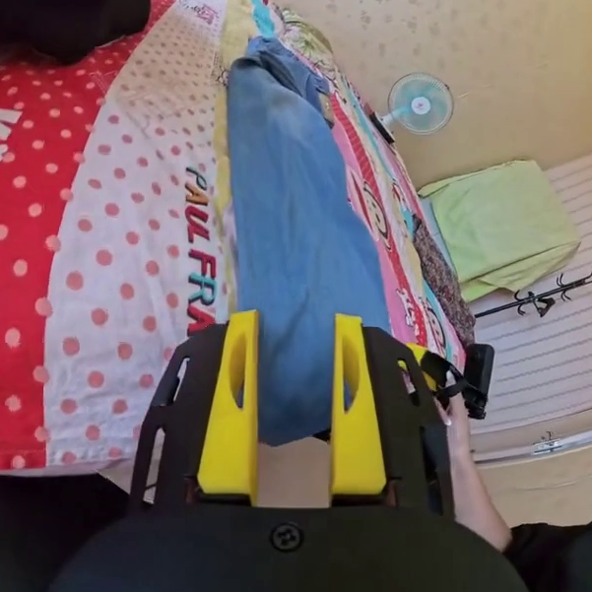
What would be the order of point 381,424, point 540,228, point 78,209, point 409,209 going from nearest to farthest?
point 381,424
point 78,209
point 409,209
point 540,228

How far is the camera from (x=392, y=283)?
0.533 metres

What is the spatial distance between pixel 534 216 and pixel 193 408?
2.636 metres

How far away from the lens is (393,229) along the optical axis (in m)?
0.752

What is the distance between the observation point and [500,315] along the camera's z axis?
2.013m

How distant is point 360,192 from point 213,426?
648 millimetres

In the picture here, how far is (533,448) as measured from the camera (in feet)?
3.931

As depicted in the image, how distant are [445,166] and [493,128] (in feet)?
1.735

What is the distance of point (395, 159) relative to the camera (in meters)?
1.382

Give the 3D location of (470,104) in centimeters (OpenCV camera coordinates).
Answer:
(120.0, -136.9, 146.3)

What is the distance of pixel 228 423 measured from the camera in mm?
73

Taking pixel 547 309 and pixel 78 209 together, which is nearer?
pixel 78 209

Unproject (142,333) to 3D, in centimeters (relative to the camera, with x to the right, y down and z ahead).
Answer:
(-8.9, 2.0, 14.5)

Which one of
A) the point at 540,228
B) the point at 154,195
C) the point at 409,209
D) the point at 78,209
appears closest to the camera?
the point at 78,209

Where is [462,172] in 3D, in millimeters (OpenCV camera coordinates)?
(1444, -1108, 2062)

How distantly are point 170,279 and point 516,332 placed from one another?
264.2cm

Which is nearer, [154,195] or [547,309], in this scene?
[154,195]

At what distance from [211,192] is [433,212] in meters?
2.401

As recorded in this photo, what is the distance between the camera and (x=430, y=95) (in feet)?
3.928

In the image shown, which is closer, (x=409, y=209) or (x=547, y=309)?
(x=409, y=209)

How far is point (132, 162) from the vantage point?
16.7 centimetres

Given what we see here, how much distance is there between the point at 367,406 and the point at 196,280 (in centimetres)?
14.5

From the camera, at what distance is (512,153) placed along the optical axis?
5.873 feet
